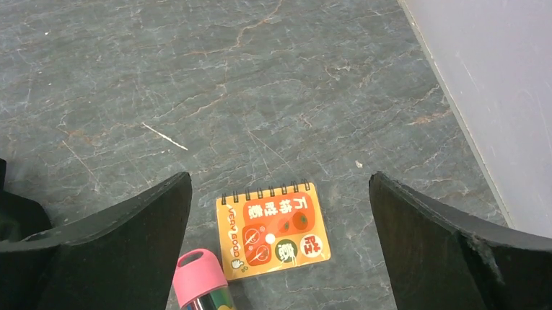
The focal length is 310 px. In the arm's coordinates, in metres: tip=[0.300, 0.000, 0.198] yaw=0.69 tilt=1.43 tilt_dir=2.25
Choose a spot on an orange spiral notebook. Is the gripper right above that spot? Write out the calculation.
Orange spiral notebook: pixel (274, 230)
Where the gripper would land: (272, 254)
Error right in the image: about 0.002 m
Error up in the image: about 0.023 m
Image right, in the arm's axes = (cos(yaw), sin(yaw)) = (cos(0.69), sin(0.69)) = (0.771, 0.637)
Image up, in the arm's axes = (-sin(yaw), cos(yaw)) = (-0.637, 0.771)
Move = error right * image right + error up * image up = 0.002 * (0.771, 0.637) + 0.023 * (-0.637, 0.771) = (-0.013, 0.019) m
Target = tip + move = (0.300, 0.000) + (-0.013, 0.019) = (0.287, 0.019) m
Length of the move = sqrt((-0.013)^2 + 0.019^2) = 0.023 m
Lined up (within 0.02 m)? 0.023 >= 0.02, so no
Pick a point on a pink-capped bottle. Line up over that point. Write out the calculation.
Pink-capped bottle: pixel (199, 279)
Where the gripper would land: (272, 254)
Error right in the image: about -0.061 m
Error up in the image: about -0.026 m
Image right, in the arm's axes = (cos(yaw), sin(yaw)) = (cos(0.69), sin(0.69)) = (0.771, 0.637)
Image up, in the arm's axes = (-sin(yaw), cos(yaw)) = (-0.637, 0.771)
Move = error right * image right + error up * image up = -0.061 * (0.771, 0.637) + (-0.026) * (-0.637, 0.771) = (-0.030, -0.059) m
Target = tip + move = (0.300, 0.000) + (-0.030, -0.059) = (0.270, -0.059) m
Length of the move = sqrt((-0.030)^2 + (-0.059)^2) = 0.066 m
Lined up before the move (within 0.02 m)? 0.066 >= 0.02, so no
